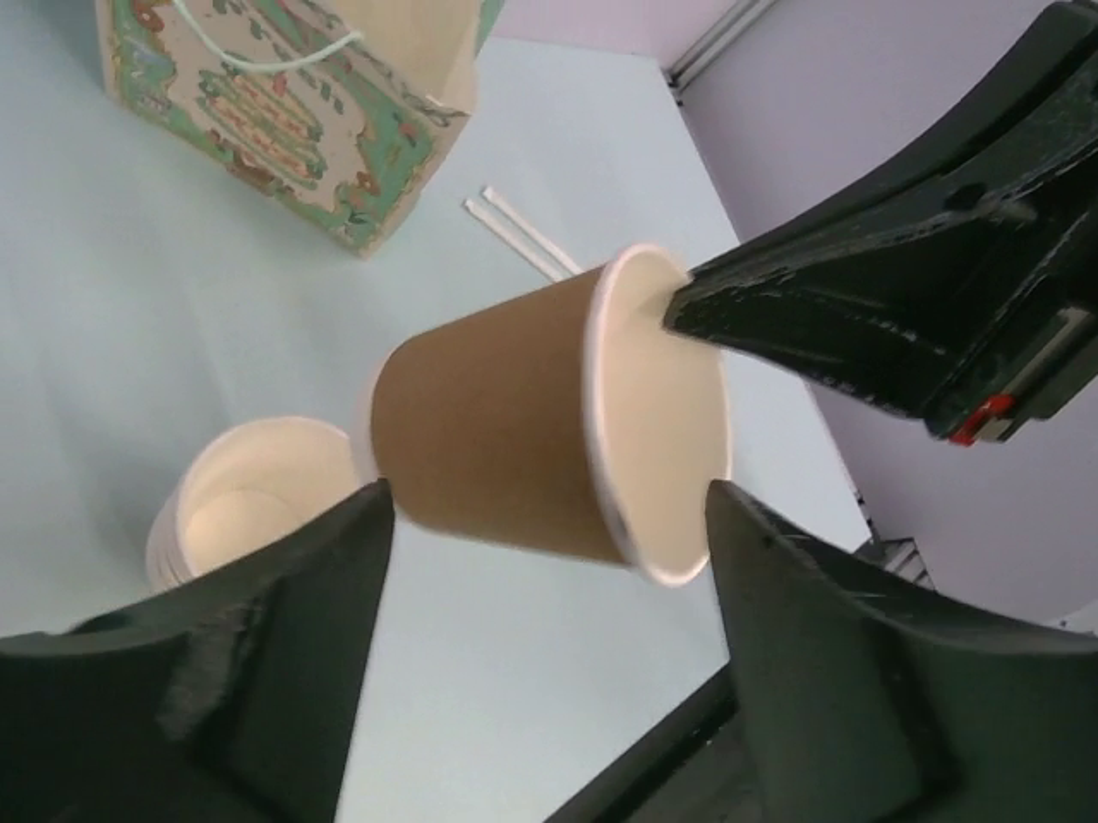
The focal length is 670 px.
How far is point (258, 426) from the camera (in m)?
0.287
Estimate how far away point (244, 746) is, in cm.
7.9
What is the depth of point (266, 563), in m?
0.097
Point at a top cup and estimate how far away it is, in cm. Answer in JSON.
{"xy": [551, 420], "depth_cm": 14.9}
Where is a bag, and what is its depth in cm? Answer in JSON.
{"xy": [340, 136], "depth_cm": 40.8}
